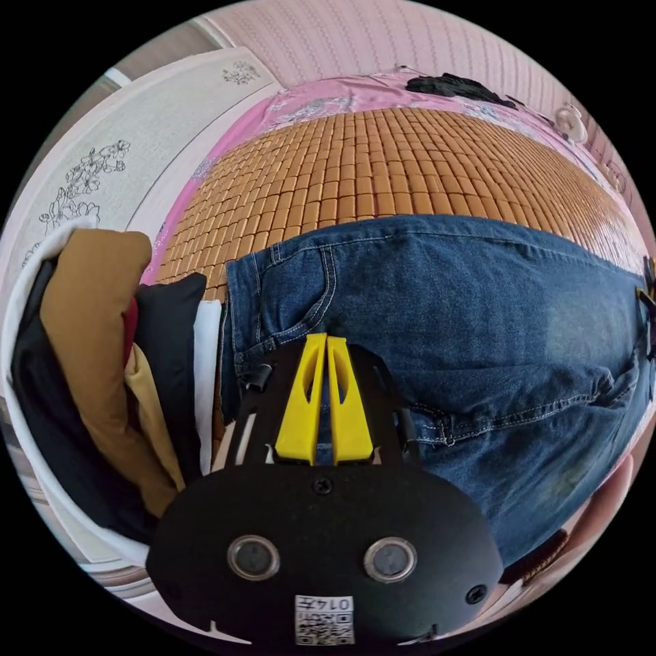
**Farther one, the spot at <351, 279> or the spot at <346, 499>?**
The spot at <351, 279>.

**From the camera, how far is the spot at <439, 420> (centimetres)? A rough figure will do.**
Approx. 13cm.

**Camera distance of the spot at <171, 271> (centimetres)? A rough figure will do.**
Approx. 30cm.

